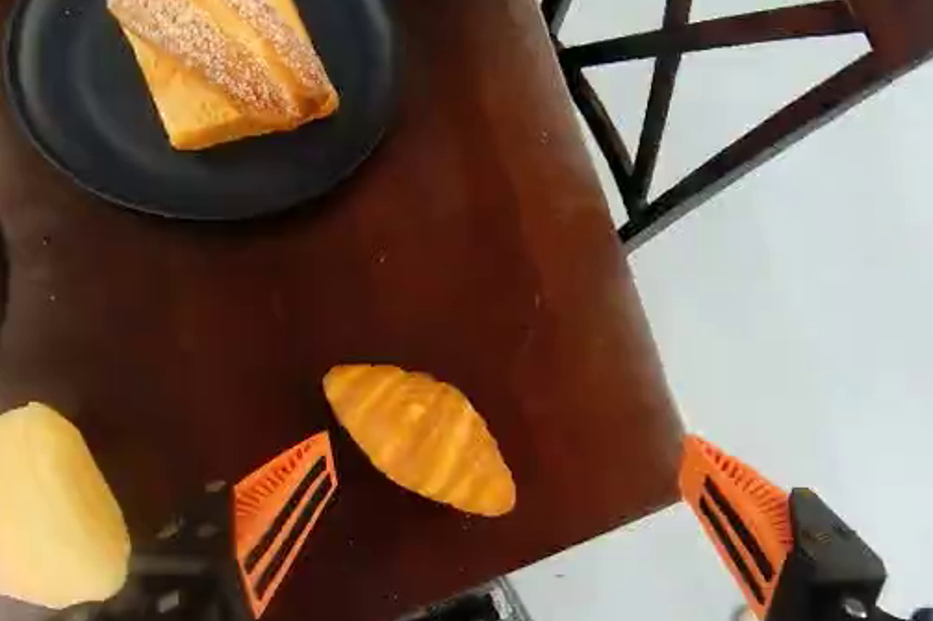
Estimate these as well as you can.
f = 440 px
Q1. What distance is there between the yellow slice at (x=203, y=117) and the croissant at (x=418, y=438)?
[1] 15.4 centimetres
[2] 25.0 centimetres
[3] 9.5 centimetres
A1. 2

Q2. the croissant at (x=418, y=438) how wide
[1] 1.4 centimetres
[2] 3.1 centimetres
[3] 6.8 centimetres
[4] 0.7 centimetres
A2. 3

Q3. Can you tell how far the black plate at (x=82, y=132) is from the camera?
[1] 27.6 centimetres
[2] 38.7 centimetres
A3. 1

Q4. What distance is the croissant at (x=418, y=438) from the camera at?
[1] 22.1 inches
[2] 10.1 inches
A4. 2

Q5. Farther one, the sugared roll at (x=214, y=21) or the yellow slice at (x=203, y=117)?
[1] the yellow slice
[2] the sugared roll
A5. 1

